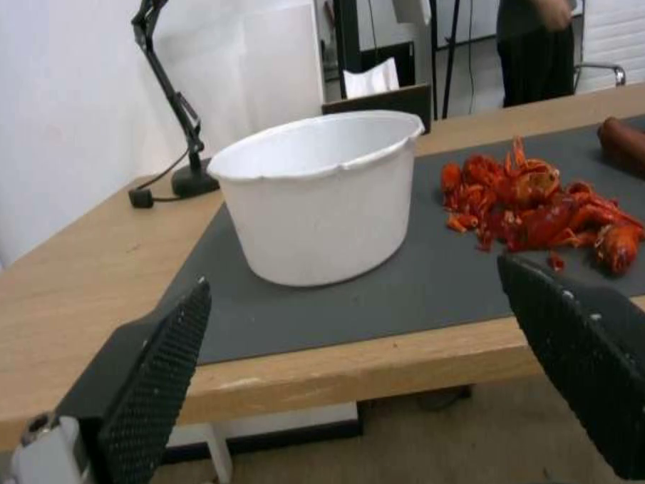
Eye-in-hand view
point 437,351–the container at 323,194 distance: 13.1 centimetres
the shrimp at 544,208 camera distance: 33.2 centimetres
measured distance point 229,311 to the shrimp at 544,208: 31.0 centimetres
range to point 229,311: 32.8 centimetres
point-to-point distance point 279,346–point 435,366: 12.1 centimetres
dist point 237,452 to point 561,214: 104.8 centimetres
estimated depth of the container at 323,194: 30.0 centimetres
